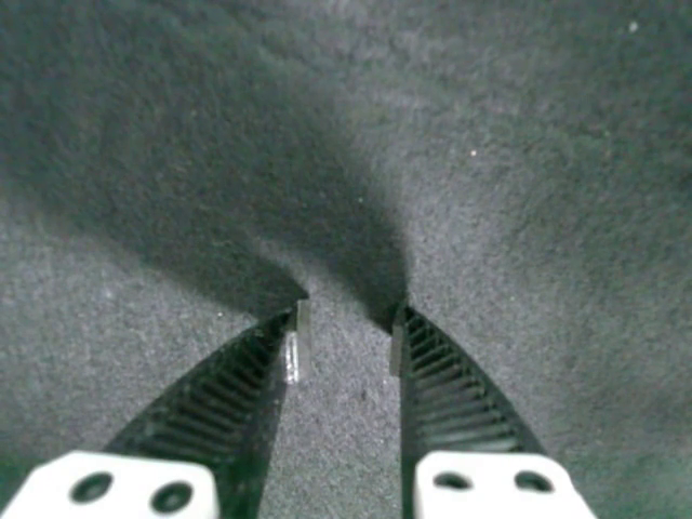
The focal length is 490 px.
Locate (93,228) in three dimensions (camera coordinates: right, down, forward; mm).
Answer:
(-54, -5, 110)

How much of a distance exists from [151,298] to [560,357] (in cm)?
10.2

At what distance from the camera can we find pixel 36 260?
4.51 inches

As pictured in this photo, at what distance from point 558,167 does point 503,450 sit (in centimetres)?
5.8

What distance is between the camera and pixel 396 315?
118 mm

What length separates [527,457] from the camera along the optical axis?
0.242ft

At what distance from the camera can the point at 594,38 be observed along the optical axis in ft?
0.299

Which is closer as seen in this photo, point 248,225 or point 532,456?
point 532,456

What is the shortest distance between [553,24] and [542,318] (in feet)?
0.213

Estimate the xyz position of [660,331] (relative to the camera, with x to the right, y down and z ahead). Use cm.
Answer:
(7.9, 1.9, 12.0)

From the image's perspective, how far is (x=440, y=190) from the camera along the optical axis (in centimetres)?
10.5

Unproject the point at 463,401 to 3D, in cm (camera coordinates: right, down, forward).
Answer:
(2.3, 2.7, 8.8)

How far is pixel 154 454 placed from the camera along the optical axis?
8.0 centimetres

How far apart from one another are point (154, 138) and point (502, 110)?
70mm

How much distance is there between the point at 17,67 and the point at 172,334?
6.6cm

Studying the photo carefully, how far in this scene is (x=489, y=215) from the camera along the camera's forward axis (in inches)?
4.21

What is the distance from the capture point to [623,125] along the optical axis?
9.8cm

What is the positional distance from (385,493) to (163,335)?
8.2 cm

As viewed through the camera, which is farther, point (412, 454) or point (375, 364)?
point (375, 364)

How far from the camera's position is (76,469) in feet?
0.235

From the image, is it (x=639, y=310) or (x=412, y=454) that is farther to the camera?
(x=639, y=310)
